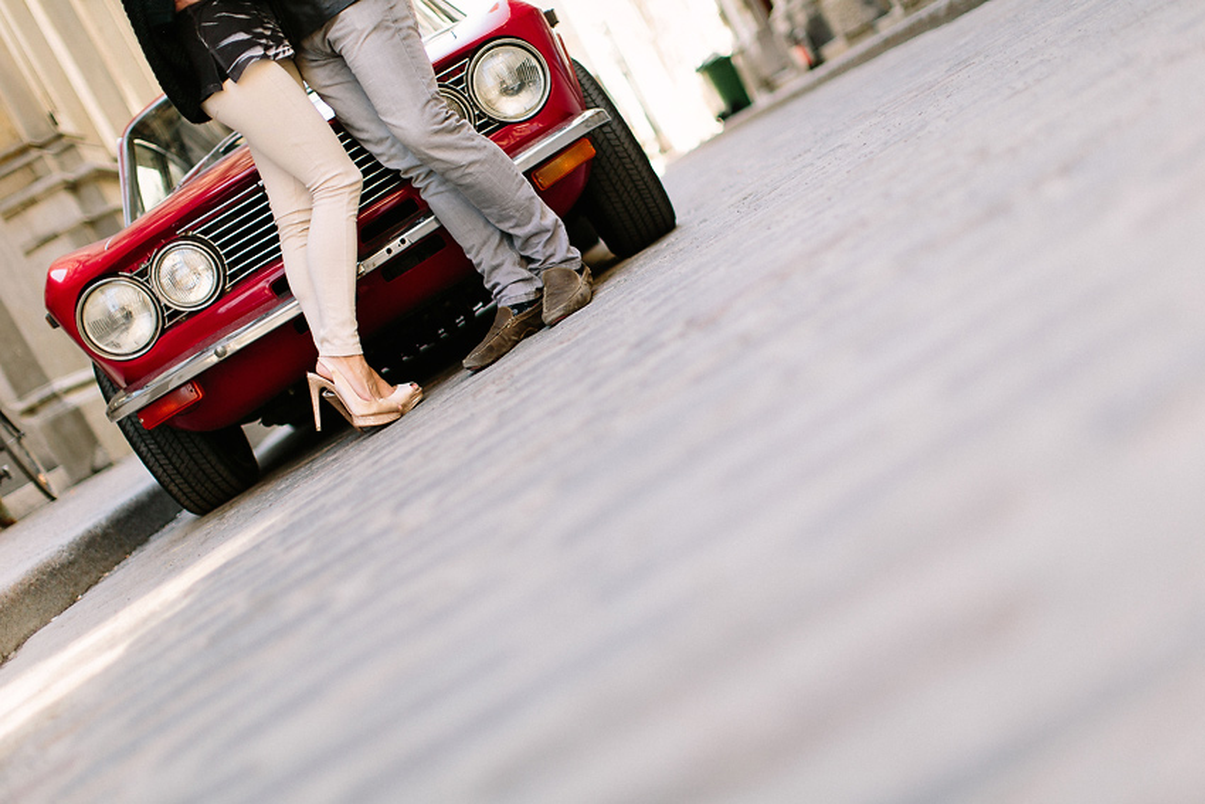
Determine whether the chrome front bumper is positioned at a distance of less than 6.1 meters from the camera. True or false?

True.

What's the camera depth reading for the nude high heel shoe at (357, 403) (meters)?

3.61 meters.

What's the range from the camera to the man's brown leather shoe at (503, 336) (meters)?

3.68 meters.

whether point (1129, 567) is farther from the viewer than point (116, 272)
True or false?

False.

